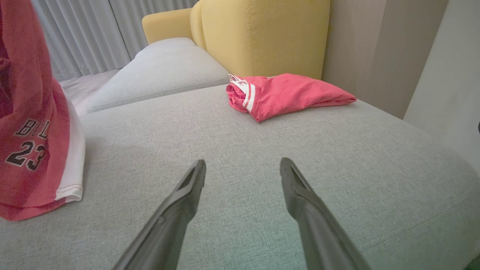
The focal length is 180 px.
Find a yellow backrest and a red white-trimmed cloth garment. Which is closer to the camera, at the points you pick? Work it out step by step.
Yellow backrest: at (262, 36), depth ≈ 57.5 cm
Red white-trimmed cloth garment: at (265, 96), depth ≈ 31.1 cm
Depths: 31.1 < 57.5
Answer: red white-trimmed cloth garment
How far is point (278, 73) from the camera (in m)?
0.653
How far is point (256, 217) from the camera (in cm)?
17.8
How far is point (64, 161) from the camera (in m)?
0.217
